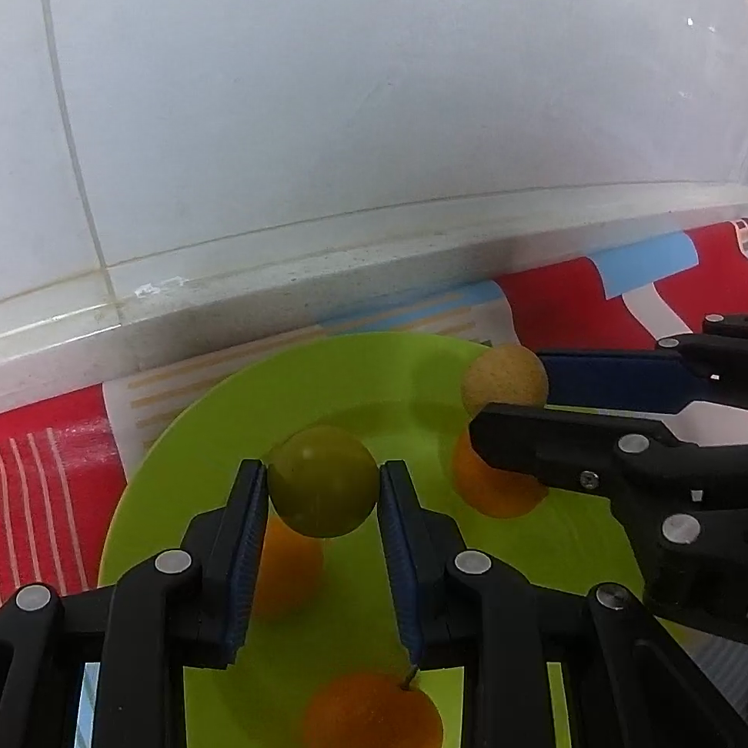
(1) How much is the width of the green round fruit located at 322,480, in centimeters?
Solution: 2.7 cm or so.
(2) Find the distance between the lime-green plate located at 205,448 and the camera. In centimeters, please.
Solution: Roughly 16.8 cm from the viewpoint.
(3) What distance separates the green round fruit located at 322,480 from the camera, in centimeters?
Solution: It's about 10.7 cm away.
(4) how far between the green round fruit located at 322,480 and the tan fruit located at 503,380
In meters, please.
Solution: About 0.060 m, straight-line.
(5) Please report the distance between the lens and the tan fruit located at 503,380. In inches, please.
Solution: Around 5.1 in.
